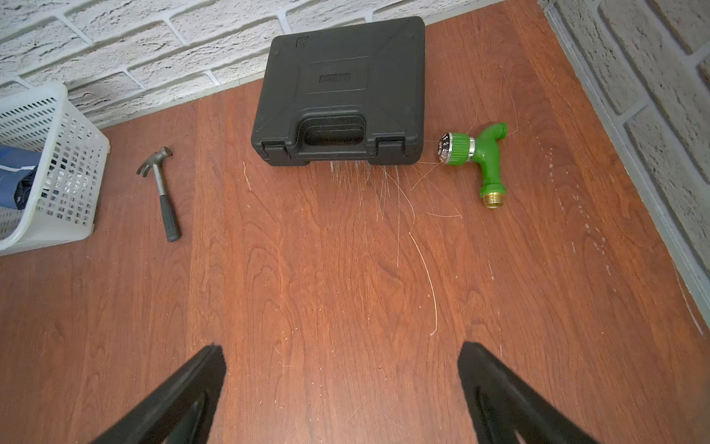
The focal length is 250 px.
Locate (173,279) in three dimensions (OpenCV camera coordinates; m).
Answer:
(-0.263, 0.086, 0.382)

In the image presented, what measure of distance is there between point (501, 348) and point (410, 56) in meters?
0.351

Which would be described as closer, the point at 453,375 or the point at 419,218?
the point at 453,375

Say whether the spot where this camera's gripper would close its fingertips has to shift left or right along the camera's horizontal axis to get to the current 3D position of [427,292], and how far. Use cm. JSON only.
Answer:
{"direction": "right", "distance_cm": 10.0}

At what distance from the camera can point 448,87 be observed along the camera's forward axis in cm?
38.7

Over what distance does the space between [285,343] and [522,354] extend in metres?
0.274

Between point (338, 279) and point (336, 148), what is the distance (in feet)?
0.537

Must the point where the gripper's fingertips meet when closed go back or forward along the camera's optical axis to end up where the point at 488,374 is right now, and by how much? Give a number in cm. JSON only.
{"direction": "back", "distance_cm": 1.8}

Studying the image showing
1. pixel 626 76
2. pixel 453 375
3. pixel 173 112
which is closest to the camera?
pixel 453 375

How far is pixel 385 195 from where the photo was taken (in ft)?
1.149

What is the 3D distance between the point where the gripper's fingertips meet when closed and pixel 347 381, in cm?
23.7

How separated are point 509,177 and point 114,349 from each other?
0.610 m

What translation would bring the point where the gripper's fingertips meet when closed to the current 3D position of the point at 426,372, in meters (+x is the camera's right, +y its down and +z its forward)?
(0.091, 0.111, 0.186)

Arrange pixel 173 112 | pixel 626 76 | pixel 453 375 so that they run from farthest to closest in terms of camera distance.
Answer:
1. pixel 173 112
2. pixel 626 76
3. pixel 453 375

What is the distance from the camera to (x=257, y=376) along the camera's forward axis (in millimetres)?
317

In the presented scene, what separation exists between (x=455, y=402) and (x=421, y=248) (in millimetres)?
160

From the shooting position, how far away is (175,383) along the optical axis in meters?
0.073

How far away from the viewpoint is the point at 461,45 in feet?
1.336

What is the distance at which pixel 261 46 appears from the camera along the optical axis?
45.5 centimetres

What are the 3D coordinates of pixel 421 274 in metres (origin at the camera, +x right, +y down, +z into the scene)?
(0.095, 0.065, 0.312)

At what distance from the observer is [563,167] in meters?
0.320

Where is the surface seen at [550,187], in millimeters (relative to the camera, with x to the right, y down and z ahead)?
(262, -38, 318)

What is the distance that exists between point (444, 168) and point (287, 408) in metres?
0.352

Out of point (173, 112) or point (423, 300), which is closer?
point (423, 300)

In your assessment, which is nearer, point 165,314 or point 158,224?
point 165,314

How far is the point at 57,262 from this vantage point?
1.446 ft

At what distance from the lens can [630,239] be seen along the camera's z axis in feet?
0.934
